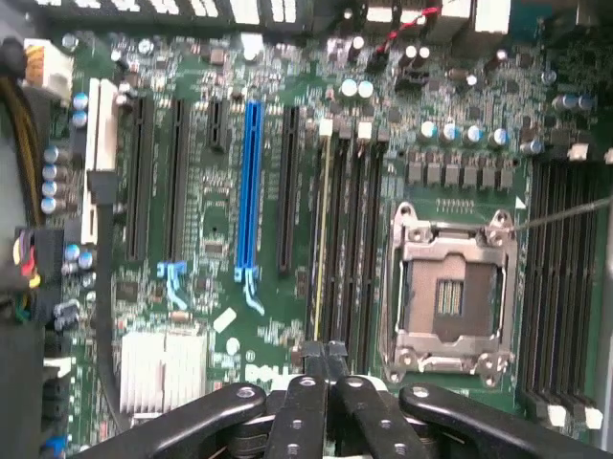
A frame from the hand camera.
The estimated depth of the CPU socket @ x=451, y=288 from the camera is 0.215 metres.
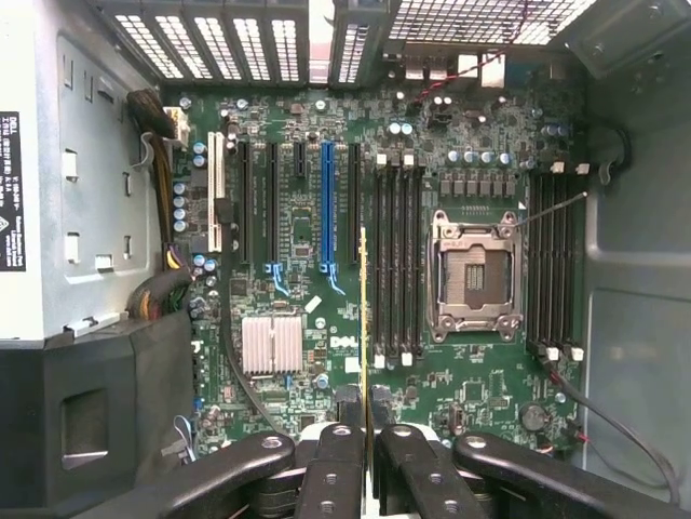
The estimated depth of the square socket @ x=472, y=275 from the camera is 0.337 metres.
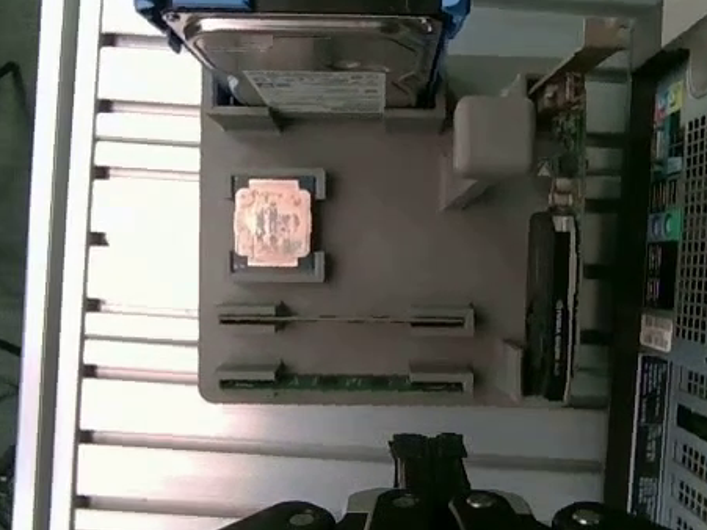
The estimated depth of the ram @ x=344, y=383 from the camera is 0.346 metres.
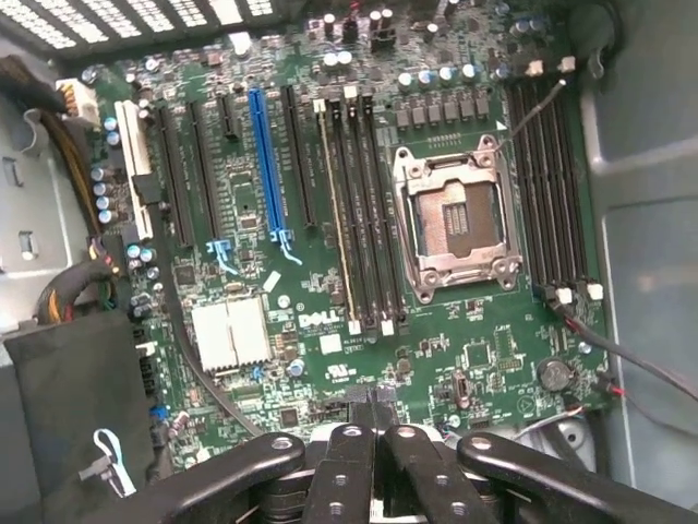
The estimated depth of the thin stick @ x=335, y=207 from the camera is 0.282 metres.
